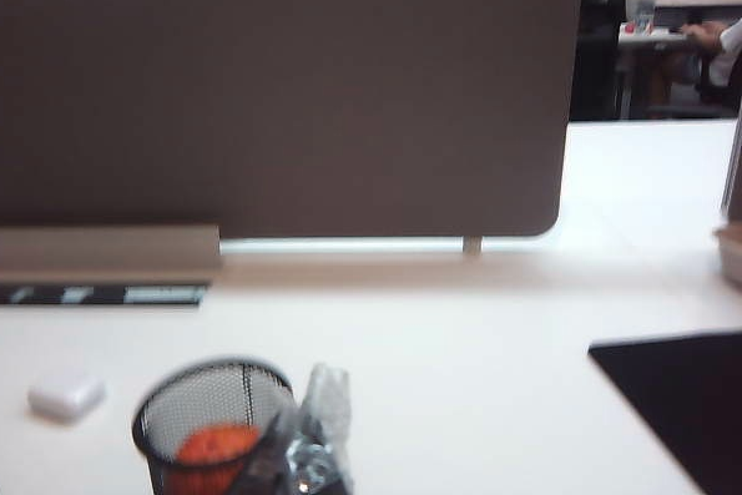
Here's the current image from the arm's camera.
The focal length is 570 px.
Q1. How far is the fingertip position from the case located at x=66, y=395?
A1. Around 449 mm

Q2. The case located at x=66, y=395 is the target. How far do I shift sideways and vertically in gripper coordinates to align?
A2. Left 227 mm, then down 301 mm

